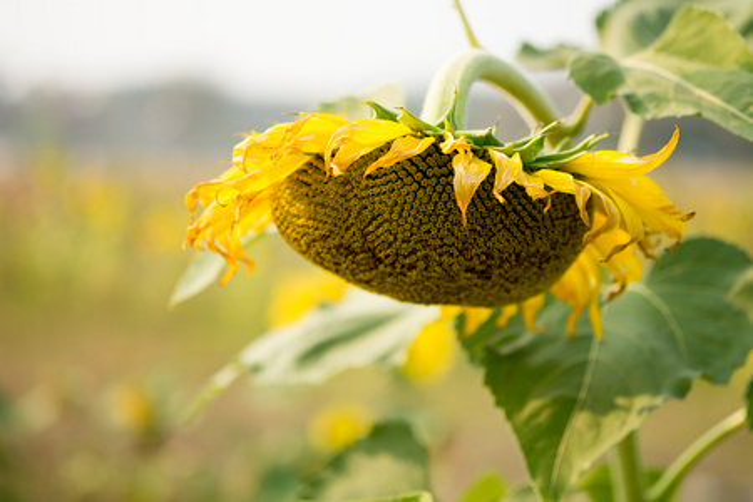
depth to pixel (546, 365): 703 millimeters
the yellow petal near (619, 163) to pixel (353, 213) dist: 136 millimeters
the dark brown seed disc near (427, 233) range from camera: 591 millimeters
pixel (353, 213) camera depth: 603 millimeters
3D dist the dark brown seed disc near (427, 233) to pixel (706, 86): 184 millimeters
